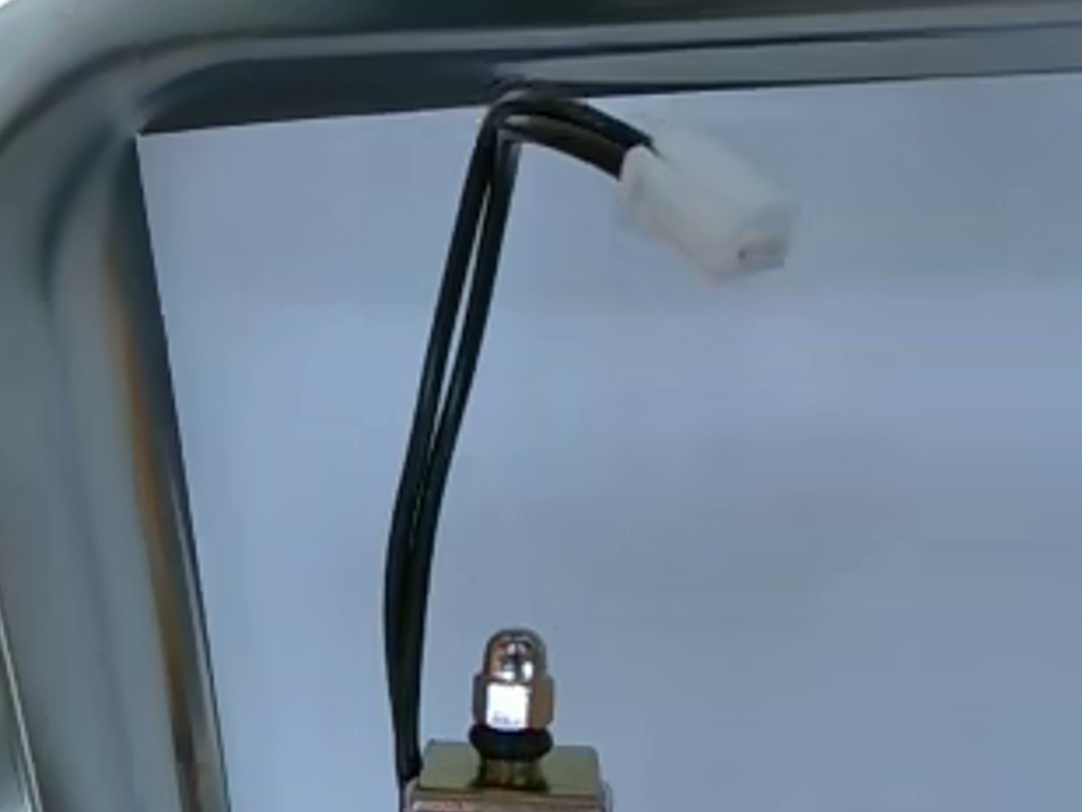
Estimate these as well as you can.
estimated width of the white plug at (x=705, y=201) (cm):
1.2
